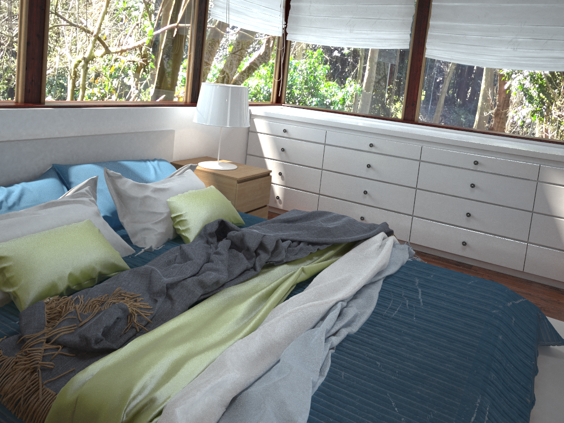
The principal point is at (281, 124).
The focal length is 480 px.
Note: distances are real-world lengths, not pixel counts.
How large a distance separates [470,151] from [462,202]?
37 cm

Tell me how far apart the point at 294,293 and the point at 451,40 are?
110 inches

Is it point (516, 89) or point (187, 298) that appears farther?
point (516, 89)

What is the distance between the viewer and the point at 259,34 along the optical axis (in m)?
4.52

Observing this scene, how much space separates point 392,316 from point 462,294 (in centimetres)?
47

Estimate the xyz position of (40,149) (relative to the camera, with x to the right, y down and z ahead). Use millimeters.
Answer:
(-1271, 133, 2529)

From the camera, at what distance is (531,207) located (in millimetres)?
3217

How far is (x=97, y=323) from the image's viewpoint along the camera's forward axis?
4.85ft

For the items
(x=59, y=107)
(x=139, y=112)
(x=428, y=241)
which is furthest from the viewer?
(x=428, y=241)

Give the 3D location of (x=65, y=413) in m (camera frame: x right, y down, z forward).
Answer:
(-0.54, 0.72, 1.20)

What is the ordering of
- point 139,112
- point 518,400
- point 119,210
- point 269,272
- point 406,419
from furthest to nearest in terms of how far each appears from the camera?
1. point 139,112
2. point 119,210
3. point 269,272
4. point 518,400
5. point 406,419

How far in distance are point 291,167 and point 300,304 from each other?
2.28m

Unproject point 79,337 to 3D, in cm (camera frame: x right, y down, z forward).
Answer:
(-61, 65, 145)

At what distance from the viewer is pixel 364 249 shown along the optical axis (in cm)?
245

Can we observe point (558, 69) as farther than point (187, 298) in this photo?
Yes

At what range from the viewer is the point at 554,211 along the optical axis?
315cm

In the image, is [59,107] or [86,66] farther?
[86,66]

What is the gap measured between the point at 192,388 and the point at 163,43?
2649mm

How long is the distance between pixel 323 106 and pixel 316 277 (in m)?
2.78

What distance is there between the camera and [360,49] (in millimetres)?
4515

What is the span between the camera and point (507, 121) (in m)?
3.92

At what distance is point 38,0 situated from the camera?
259 cm

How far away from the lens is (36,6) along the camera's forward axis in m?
2.58
